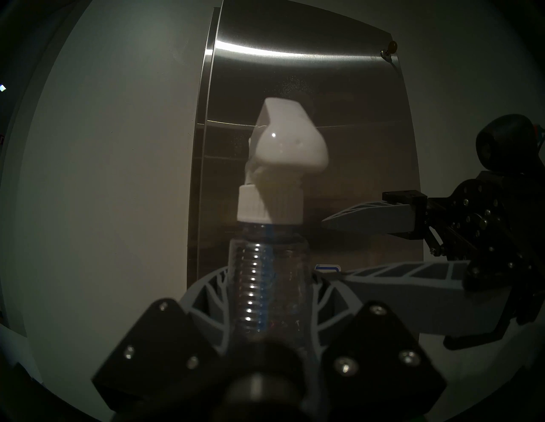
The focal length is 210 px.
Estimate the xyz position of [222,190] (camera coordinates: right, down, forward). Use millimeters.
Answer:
(-54, -23, 225)

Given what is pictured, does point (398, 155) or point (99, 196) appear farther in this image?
point (398, 155)

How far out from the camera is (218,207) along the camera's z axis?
0.223m

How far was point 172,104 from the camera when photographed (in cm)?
24.6

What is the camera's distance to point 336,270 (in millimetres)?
244

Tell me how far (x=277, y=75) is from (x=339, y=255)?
0.786ft

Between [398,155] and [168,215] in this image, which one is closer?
[168,215]

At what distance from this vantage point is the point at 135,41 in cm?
26.3

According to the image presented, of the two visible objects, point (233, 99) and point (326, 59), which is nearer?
point (233, 99)

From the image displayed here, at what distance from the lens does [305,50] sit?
263 mm

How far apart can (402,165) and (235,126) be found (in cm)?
23.5

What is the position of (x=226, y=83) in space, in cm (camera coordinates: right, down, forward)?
(-5.5, -15.6, 23.6)

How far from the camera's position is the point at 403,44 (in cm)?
36.6

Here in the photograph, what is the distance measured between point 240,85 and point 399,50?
38.4cm

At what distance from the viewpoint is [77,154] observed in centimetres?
23.6

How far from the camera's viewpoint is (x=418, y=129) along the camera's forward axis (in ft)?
1.208

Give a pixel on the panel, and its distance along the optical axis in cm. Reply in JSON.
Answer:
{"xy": [339, 103], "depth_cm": 26.6}

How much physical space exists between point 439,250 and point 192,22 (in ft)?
1.458
